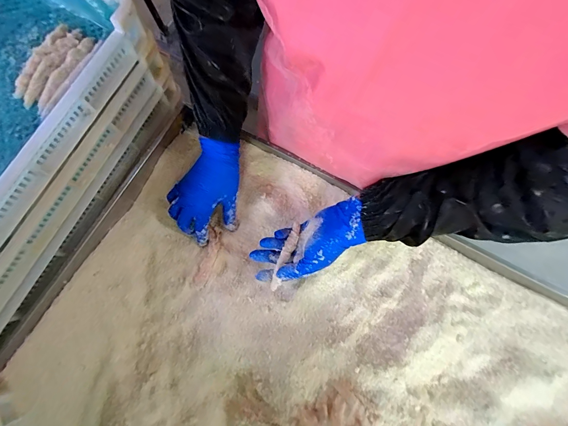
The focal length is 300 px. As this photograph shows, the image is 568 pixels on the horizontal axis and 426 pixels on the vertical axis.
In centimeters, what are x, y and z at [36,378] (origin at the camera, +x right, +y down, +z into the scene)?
(-36.1, 24.2, 43.4)

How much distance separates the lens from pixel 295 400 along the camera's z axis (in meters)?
0.426

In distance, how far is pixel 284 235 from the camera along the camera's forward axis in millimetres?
446

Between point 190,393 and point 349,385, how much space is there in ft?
0.795

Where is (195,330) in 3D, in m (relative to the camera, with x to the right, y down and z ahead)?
(-0.142, 0.189, 0.478)

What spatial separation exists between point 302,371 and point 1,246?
0.417 metres

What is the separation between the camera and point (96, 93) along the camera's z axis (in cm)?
39.2

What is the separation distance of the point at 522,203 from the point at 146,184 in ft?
1.713

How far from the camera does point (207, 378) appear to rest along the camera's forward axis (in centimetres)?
46.6

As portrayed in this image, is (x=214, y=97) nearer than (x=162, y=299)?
Yes

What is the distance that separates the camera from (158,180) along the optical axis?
0.516 meters

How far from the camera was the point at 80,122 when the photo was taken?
15.19 inches

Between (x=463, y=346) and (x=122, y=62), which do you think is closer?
(x=122, y=62)

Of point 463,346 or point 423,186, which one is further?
point 463,346

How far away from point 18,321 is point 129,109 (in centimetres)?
34.2

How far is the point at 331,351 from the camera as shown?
444 millimetres

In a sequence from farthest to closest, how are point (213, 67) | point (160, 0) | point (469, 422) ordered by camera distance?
point (160, 0) > point (469, 422) > point (213, 67)

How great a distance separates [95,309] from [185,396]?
0.639 feet

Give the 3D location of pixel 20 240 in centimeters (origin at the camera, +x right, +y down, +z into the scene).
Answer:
(-32.7, 3.4, 37.0)

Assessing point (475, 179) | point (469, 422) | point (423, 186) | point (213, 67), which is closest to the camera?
point (475, 179)

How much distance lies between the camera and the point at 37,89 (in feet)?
1.269

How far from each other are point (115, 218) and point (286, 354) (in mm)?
351

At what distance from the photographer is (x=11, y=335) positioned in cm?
41.5
